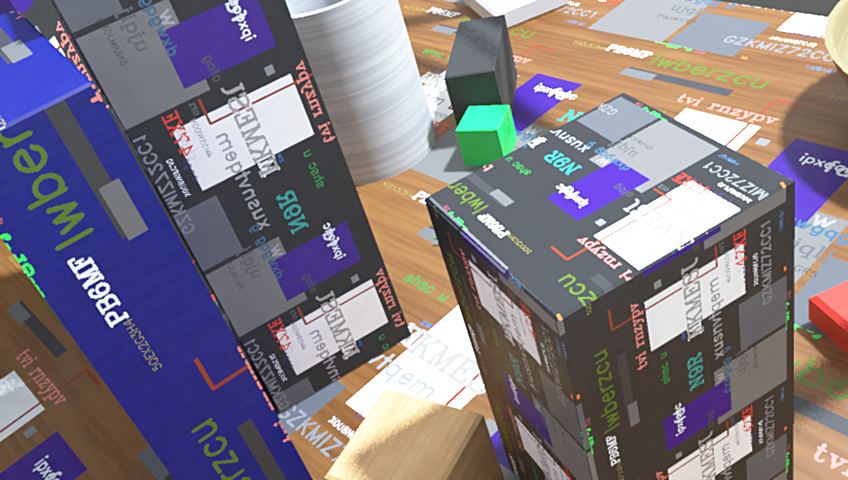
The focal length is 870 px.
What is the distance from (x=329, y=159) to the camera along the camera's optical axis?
327 millimetres

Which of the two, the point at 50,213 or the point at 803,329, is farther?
the point at 803,329

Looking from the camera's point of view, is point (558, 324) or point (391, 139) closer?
point (558, 324)

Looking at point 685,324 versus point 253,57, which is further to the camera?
point 253,57

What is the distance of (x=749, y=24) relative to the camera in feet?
1.714

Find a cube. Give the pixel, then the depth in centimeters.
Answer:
(486, 134), 46.3 centimeters

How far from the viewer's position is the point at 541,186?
9.22 inches

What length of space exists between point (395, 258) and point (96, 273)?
0.673 ft

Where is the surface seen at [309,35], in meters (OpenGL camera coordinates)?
(-0.058, 0.103, -0.439)

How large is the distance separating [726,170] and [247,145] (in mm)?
166

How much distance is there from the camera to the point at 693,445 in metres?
0.246

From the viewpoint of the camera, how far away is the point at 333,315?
0.362 m

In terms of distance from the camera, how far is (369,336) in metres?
0.376

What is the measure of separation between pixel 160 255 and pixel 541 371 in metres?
0.116

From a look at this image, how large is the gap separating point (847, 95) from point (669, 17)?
0.144 m

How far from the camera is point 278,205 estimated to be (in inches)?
12.81

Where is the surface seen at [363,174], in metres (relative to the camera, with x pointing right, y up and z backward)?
(-0.034, 0.037, -0.491)

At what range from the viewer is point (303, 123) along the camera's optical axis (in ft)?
1.033
